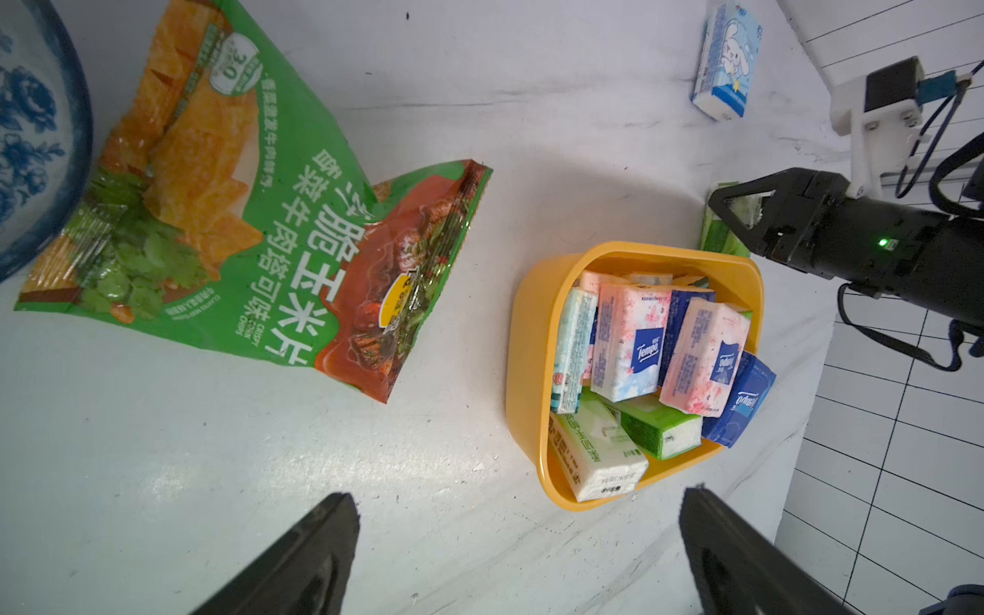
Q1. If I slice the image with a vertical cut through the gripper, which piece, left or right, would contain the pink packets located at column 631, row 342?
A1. right

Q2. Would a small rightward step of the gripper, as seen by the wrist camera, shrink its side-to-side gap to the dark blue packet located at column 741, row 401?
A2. yes

